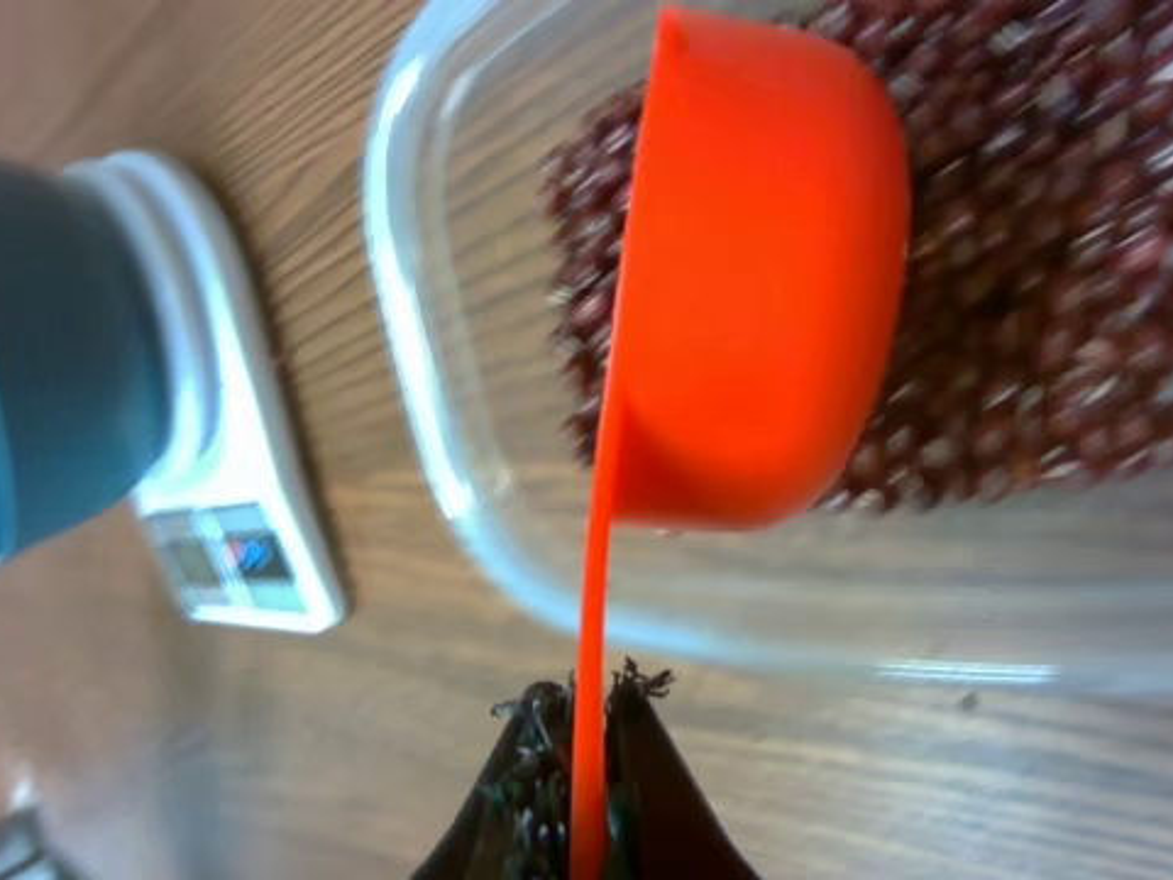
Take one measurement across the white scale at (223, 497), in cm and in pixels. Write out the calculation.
Physical size ≈ 21.5 cm
Edge pixels: (122, 154), (261, 627)
Apparent size = √((261 − 122)² + (627 − 154)²) = 493 px
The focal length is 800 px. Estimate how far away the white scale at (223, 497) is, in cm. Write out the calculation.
Depth = focal length × physical size / apparent size = 800 × 21.5 / 493 = 34.9 cm
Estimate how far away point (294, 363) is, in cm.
32.8
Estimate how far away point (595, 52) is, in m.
0.20
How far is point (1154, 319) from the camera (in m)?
0.12
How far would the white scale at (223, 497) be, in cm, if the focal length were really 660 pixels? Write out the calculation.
Depth = focal length × physical size / apparent size = 660 × 21.5 / 493 = 28.8 cm
